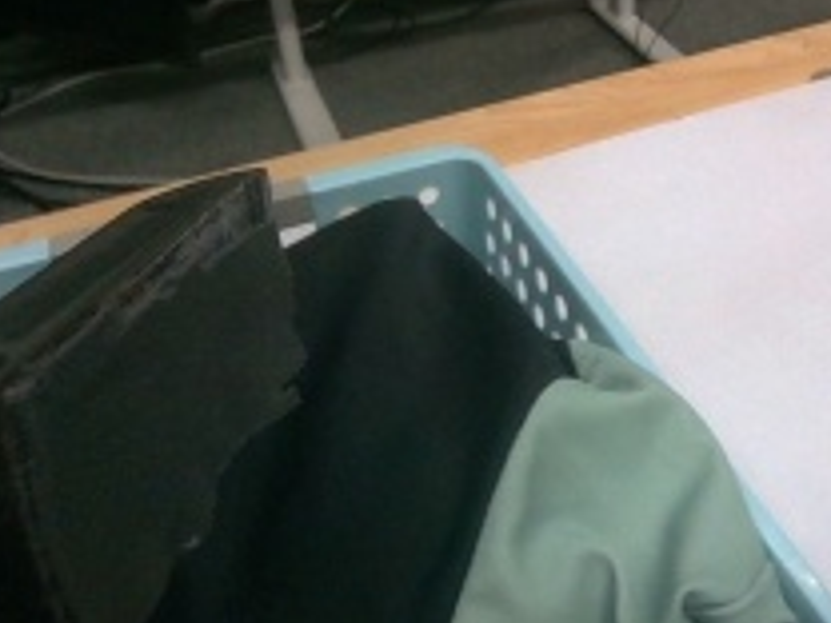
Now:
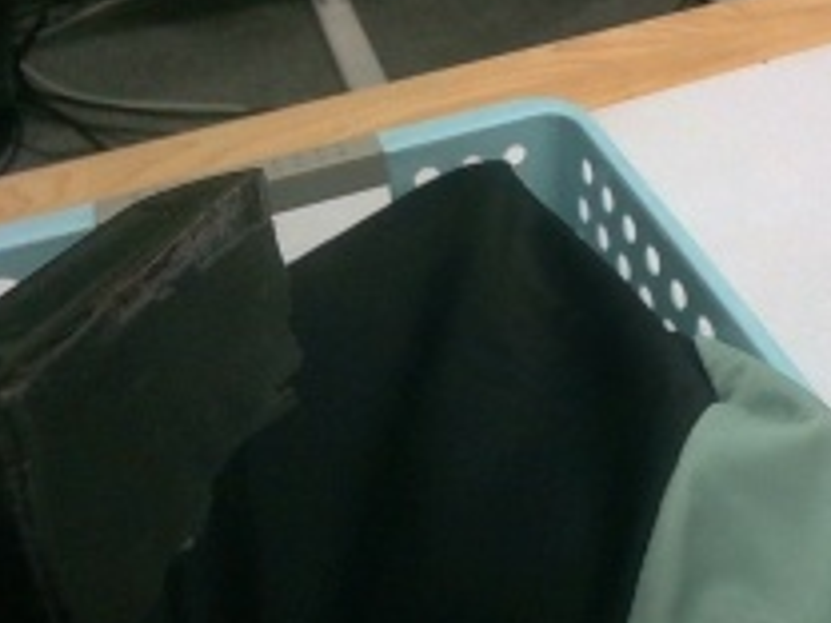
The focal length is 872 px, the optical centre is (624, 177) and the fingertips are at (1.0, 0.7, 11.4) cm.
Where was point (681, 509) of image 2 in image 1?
[525, 457]
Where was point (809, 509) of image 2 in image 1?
[639, 461]
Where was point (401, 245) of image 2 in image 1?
[316, 270]
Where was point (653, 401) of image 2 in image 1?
[514, 379]
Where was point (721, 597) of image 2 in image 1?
[557, 528]
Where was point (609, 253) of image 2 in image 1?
[509, 279]
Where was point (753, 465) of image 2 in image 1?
[591, 425]
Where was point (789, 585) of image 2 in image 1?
[617, 520]
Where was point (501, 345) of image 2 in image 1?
[395, 344]
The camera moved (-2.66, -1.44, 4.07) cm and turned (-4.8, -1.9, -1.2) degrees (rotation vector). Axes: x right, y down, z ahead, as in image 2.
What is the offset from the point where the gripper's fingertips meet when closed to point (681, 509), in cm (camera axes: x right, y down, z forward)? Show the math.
Same point in image 1: (525, 457)
Lens distortion: small
With the camera's turn undone = (525, 457) rotated by (4.8, 1.9, 1.2) degrees = (551, 376)
Shift in y = 376 - 509 = -133 px
Pixels from centre = 376 - 177 = 199 px
Depth = (focal length × move down - pixels from centre × move ahead) / shift = (872 × (-1.44) - 199 × 4.07) / (-133) = (-1255.68 - 809.93) / (-133) = -2065.61 / (-133) = 15.5 cm
Right of the camera = (x - centre x) × depth / focal length = (681 - 624) × 15.5 / 872 = 1.0 cm
Down from the camera = (y - centre y) × depth / focal length = (509 - 177) × 15.5 / 872 = 5.9 cm
Offset = (right, down, depth) - fingertips = (1.0, 5.9, 15.5) - (1.0, 0.7, 11.4) = (0.0, 5.2, 4.1) cm
Between the fingers? no
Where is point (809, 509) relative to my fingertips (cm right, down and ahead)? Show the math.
Same point in image 1: (639, 461)
Lens distortion: small
With the camera's turn undone = (639, 461) rotated by (4.8, 1.9, 1.2) degrees = (662, 383)
Shift in x = 662 - 809 = -147 px
Pixels from centre = 662 - 624 = 38 px
Depth = (focal length × move right - pixels from centre × move ahead) / shift = (872 × (-2.66) - 38 × 4.07) / (-147) = (-2319.52 - 154.66) / (-147) = -2474.18 / (-147) = 16.8 cm
Right of the camera = (x - centre x) × depth / focal length = (809 - 624) × 16.8 / 872 = 3.6 cm
Down from the camera = (y - centre y) × depth / focal length = (509 - 177) × 16.8 / 872 = 6.4 cm
Offset = (right, down, depth) - fingertips = (3.6, 6.4, 16.8) - (1.0, 0.7, 11.4) = (2.6, 5.7, 5.4) cm
Between the fingers? no
